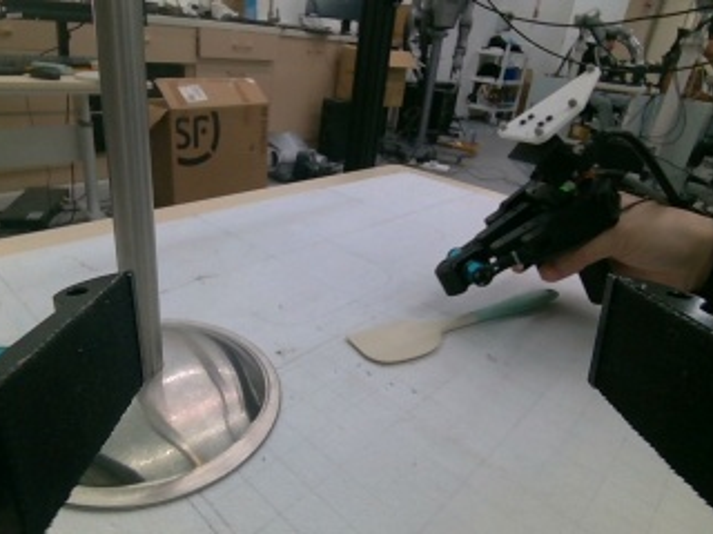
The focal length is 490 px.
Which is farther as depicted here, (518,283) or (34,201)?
(34,201)

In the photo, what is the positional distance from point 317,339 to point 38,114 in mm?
2303

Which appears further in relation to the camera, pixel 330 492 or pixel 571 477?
pixel 571 477

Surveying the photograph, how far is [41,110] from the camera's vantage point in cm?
202.8

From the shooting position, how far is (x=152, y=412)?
9.85 inches

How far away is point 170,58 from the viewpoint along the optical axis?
8.699 feet

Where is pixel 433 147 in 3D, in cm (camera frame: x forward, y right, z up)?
(399.3, 61.5, 96.9)

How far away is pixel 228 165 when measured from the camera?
202.4 cm

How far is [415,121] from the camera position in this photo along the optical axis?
398.2 centimetres

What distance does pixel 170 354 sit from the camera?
0.295 metres

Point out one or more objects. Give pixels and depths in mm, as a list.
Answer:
- handle (502, 310): 413 mm

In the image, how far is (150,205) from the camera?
22.0 cm

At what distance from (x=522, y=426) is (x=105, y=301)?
0.865 feet

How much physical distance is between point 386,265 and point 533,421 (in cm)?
21.1

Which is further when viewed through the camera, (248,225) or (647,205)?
(248,225)

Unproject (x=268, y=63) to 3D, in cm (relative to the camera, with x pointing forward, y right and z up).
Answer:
(314.4, -58.4, 134.3)

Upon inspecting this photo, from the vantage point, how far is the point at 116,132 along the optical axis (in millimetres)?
200

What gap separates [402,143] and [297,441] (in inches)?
151.81
